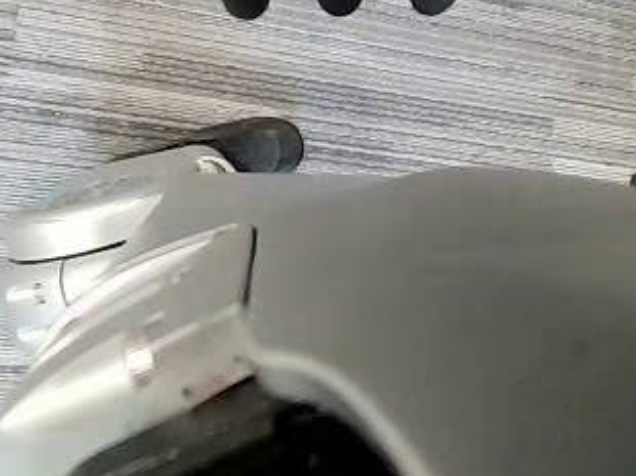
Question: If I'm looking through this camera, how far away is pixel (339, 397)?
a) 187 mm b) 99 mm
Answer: b

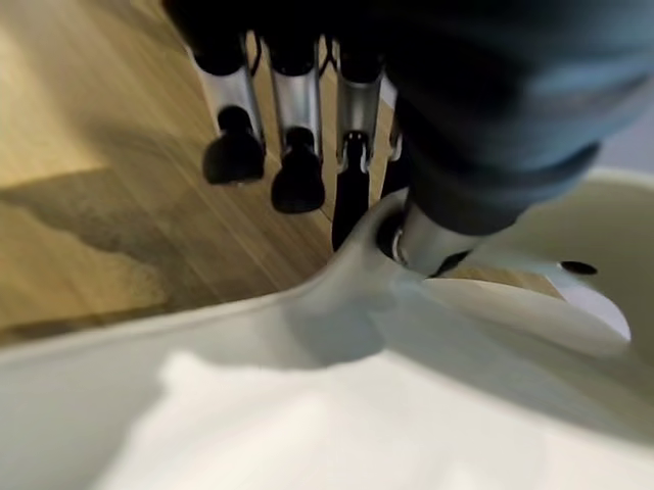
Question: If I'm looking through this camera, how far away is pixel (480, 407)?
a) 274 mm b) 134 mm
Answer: b

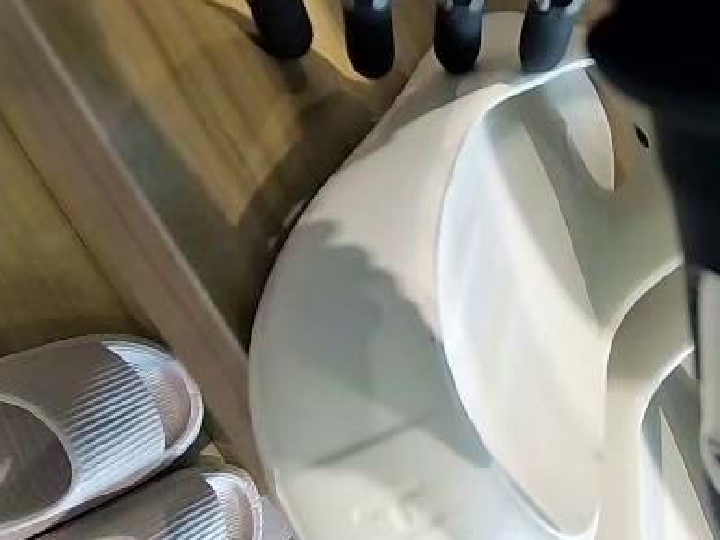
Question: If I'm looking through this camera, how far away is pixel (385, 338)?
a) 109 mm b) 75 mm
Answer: a

